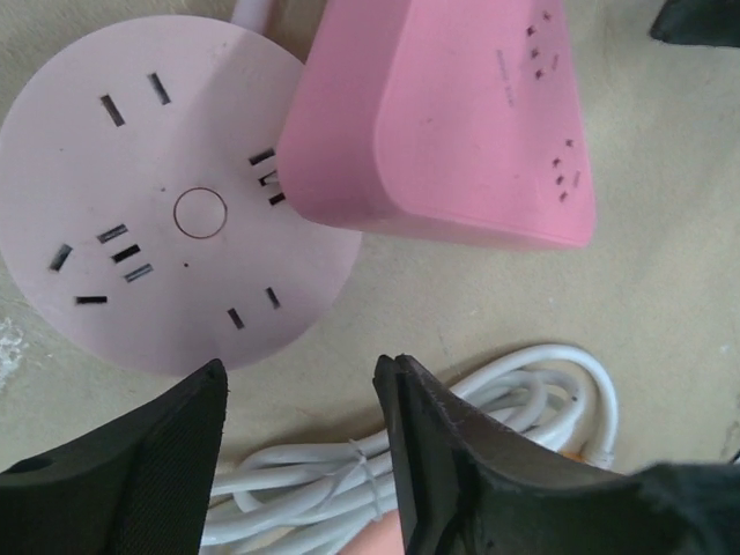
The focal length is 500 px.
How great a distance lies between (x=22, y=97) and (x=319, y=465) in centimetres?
15.5

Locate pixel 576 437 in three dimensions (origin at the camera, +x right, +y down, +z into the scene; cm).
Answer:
(11.4, 8.9, 28.1)

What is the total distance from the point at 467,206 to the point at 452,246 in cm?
8.5

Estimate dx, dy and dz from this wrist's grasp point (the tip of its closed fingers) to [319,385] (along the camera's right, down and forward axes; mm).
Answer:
(-4, 18, 54)

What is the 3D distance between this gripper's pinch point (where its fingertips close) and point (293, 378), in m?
0.052

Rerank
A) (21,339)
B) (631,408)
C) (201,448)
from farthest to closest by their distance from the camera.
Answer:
(631,408) → (21,339) → (201,448)

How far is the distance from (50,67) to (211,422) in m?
0.095

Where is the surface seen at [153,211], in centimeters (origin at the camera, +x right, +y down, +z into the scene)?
(-5.9, -1.8, 13.1)

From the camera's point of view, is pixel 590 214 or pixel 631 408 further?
pixel 631 408

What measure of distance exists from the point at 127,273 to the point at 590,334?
0.731 feet

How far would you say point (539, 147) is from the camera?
0.155 meters

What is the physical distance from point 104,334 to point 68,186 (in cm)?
4.1

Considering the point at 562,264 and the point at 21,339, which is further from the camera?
the point at 562,264

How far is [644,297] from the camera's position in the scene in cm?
27.0

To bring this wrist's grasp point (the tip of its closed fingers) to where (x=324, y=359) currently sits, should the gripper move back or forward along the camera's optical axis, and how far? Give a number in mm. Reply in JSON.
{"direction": "forward", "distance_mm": 51}

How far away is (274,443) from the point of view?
0.658ft

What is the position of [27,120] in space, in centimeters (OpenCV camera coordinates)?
(-8.3, -3.8, 11.5)

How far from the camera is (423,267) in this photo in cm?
20.6

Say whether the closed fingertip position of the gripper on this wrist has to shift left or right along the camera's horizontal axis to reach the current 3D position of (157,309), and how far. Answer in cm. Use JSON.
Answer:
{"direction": "left", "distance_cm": 4.3}

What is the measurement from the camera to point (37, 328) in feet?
0.496

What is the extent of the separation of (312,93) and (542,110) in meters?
0.079

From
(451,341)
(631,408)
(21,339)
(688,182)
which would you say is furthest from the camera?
(631,408)

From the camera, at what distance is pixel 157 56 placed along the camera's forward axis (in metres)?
0.123

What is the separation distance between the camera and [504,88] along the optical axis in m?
0.137

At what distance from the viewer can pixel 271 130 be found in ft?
0.457

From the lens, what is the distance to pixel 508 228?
0.142 m

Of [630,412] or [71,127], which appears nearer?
[71,127]
